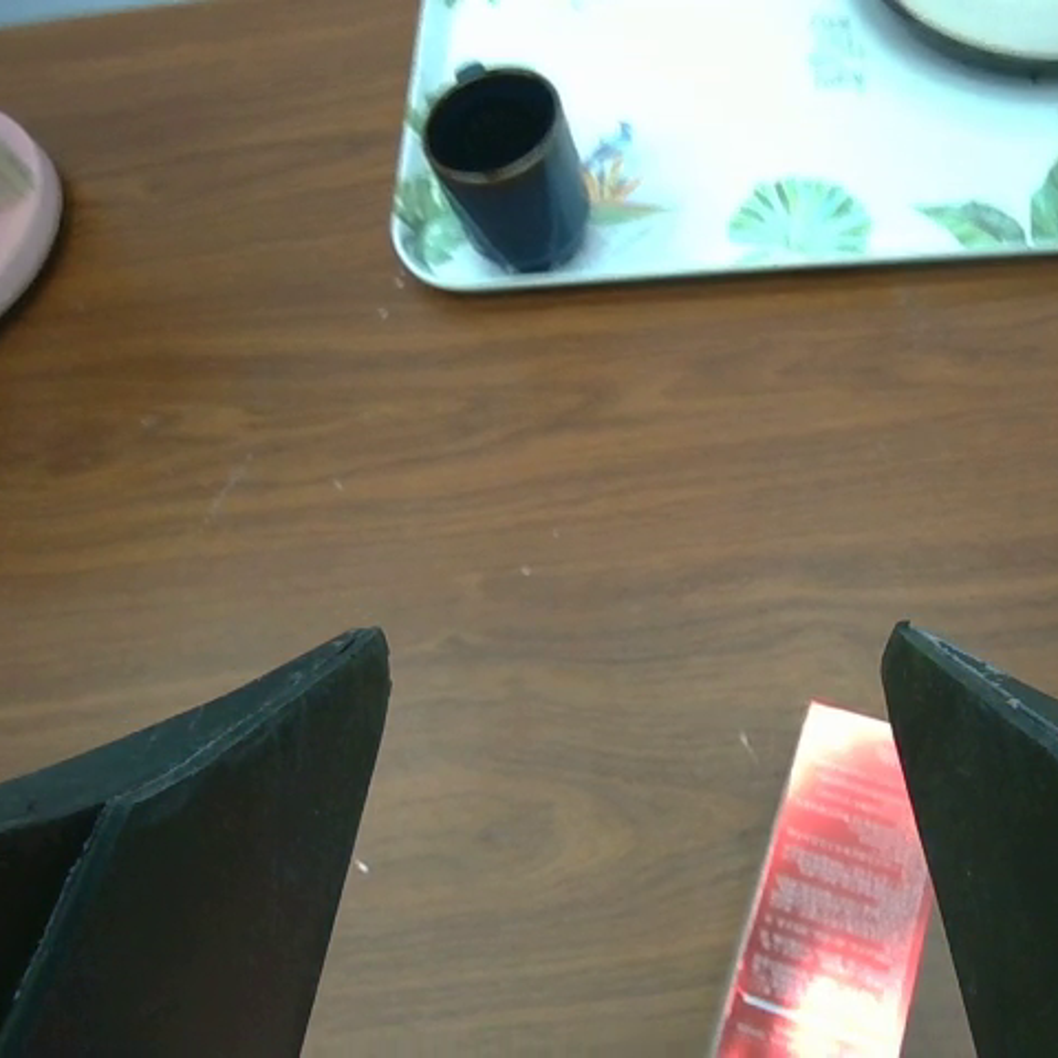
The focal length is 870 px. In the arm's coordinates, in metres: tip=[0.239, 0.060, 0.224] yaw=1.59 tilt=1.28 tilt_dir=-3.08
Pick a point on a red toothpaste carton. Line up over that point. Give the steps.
Red toothpaste carton: pixel (832, 942)
Going straight down, the gripper lands at: (705, 796)
Error right in the picture ≈ 0.043 m
Error up in the picture ≈ -0.053 m
Picture right, in the arm's axes = (cos(yaw), sin(yaw)) = (cos(1.59), sin(1.59)) = (-0.019, 1.000)
Picture up, in the arm's axes = (-sin(yaw), cos(yaw)) = (-1.000, -0.019)
Move = error right × picture right + error up × picture up = 0.043 × (-0.019, 1.000) + (-0.053) × (-1.000, -0.019) = (0.052, 0.044) m
New position = tip + move = (0.239, 0.060) + (0.052, 0.044) = (0.291, 0.104) m
Distance to move = √(0.052² + 0.044²) = 0.068 m
Lined up before moving (within 0.02 m)? 0.068 ≥ 0.02, so no
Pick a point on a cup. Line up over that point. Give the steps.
Cup: pixel (499, 144)
Going straight down, the gripper lands at: (705, 796)
Error right in the picture ≈ -0.086 m
Error up in the picture ≈ 0.290 m
Picture right, in the arm's axes = (cos(yaw), sin(yaw)) = (cos(1.59), sin(1.59)) = (-0.019, 1.000)
Picture up, in the arm's axes = (-sin(yaw), cos(yaw)) = (-1.000, -0.019)
Move = error right × picture right + error up × picture up = -0.086 × (-0.019, 1.000) + 0.290 × (-1.000, -0.019) = (-0.288, -0.092) m
New position = tip + move = (0.239, 0.060) + (-0.288, -0.092) = (-0.049, -0.032) m
Distance to move = √((-0.288)² + (-0.092)²) = 0.302 m
Lined up before moving (within 0.02 m)? 0.302 ≥ 0.02, so no
